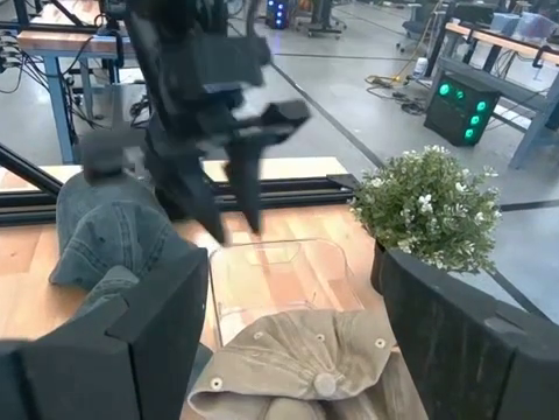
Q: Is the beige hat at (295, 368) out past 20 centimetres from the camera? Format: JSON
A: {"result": true}
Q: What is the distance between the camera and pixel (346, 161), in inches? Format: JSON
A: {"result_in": 112.7}
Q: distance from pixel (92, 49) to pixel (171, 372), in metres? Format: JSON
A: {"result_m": 1.980}
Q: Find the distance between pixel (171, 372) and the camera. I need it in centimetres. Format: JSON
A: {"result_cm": 7.7}
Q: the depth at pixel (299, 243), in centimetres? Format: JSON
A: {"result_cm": 65.3}
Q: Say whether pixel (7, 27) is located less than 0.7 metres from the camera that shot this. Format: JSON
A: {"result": false}
